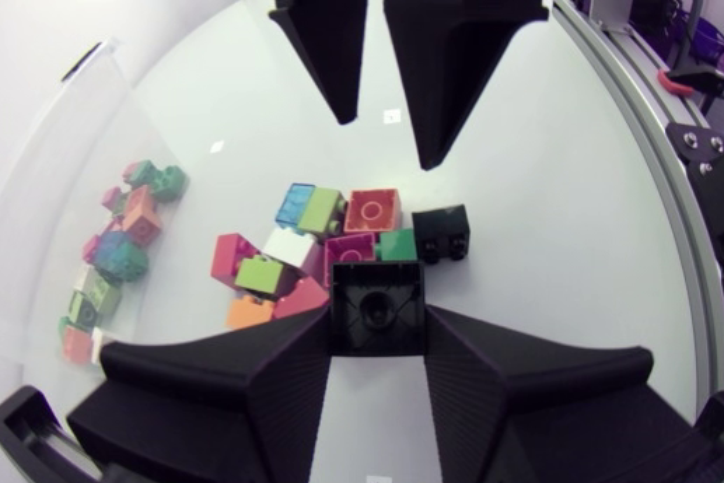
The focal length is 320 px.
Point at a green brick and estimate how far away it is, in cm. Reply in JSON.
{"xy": [397, 247], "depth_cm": 17.5}
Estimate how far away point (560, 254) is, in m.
0.181
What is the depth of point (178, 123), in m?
0.373
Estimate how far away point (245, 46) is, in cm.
44.6
